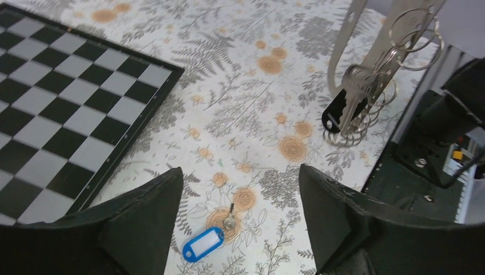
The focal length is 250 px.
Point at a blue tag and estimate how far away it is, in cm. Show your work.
Position in the image: (201, 246)
Endpoints: (183, 257), (222, 231)
Size in the image = sqrt((222 - 183)**2 + (257 - 231)**2) = 47 px
Real size ~ 4.9 cm
Distance from the camera = focal length * real size / size in the image = 250 * 4.9 / 47 = 26.1 cm
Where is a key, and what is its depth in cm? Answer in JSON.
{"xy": [229, 222], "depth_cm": 28.9}
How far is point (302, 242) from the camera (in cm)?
29.0
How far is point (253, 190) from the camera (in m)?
0.314
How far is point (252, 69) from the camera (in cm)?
43.0
